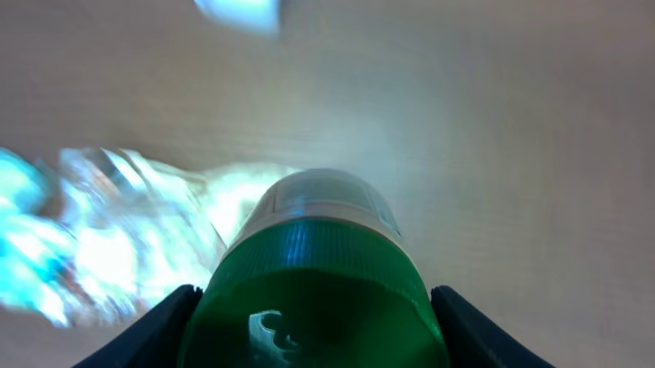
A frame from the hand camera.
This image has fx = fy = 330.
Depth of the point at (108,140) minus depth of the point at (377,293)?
~26.0 cm.
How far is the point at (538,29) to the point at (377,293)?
~38.8 cm.
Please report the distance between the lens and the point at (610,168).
~33.3 cm.
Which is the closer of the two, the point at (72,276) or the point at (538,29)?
The point at (72,276).
